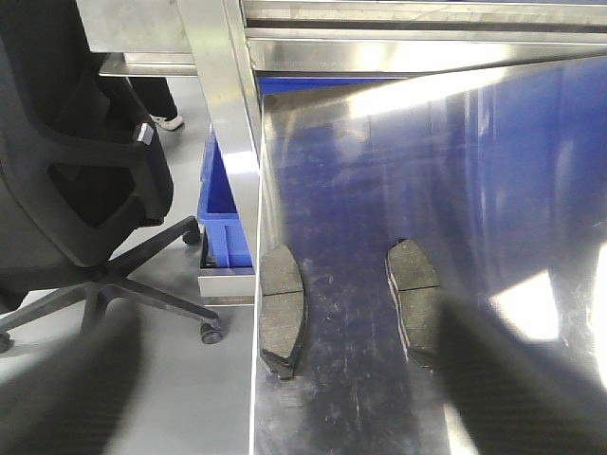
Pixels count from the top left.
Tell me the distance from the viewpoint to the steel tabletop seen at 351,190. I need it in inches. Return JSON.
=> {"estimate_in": 17.1}
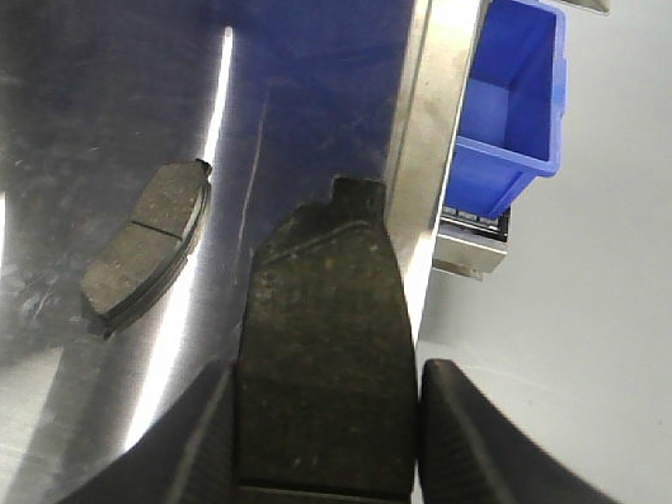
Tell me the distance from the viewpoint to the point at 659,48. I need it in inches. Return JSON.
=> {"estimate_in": 65.8}
